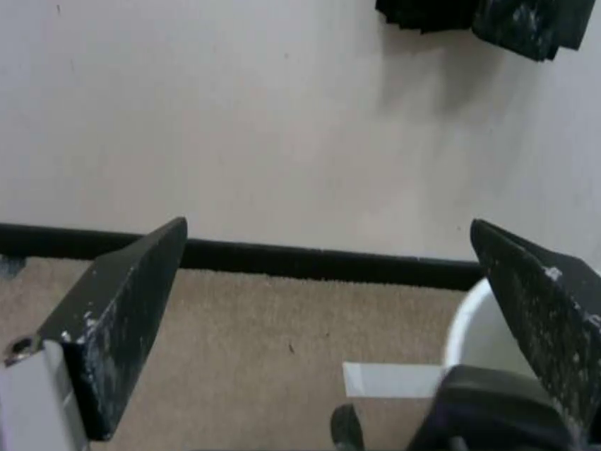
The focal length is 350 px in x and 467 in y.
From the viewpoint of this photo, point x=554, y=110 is 56.6 cm away.
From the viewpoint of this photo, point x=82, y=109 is 55.6 cm away.
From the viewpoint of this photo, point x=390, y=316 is 66.5 cm away.
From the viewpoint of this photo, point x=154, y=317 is 10.0 cm away.
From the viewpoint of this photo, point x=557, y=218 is 66.1 cm away.
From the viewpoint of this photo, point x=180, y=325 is 60.6 cm away.
